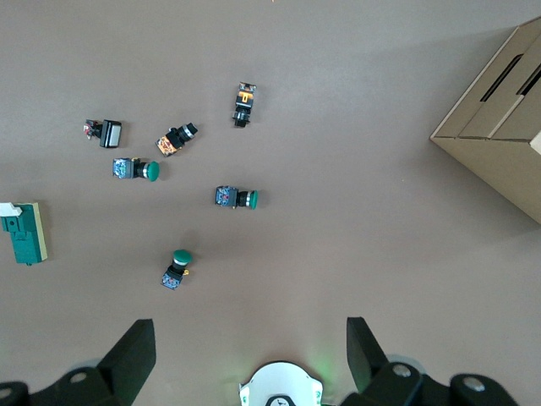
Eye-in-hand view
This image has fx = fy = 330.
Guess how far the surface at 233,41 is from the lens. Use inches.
~23 inches
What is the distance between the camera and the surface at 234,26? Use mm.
~584 millimetres
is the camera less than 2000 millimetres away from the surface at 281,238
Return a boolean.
True
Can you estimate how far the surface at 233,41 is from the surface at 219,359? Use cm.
~66 centimetres
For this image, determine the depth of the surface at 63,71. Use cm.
~60 centimetres
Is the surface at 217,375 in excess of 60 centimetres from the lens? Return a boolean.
True
